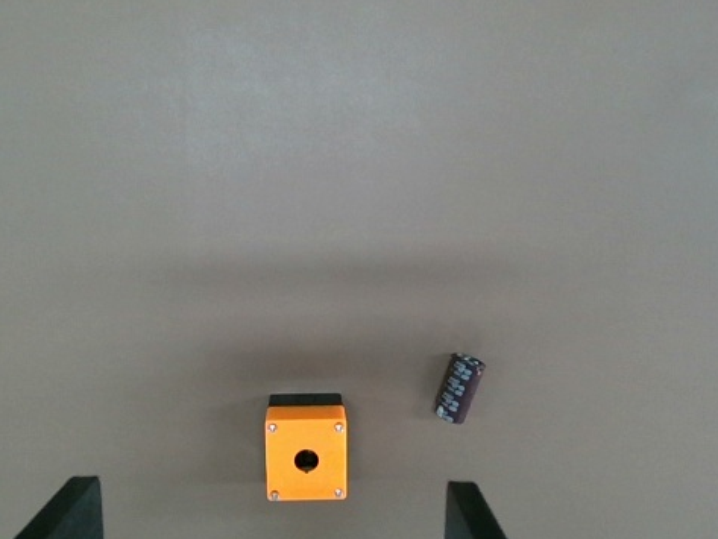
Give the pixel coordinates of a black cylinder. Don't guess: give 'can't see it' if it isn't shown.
460,387

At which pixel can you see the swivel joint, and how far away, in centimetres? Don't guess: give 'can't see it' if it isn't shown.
can't see it

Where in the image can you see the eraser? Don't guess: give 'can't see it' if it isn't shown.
can't see it

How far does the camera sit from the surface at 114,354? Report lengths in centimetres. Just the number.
54.6

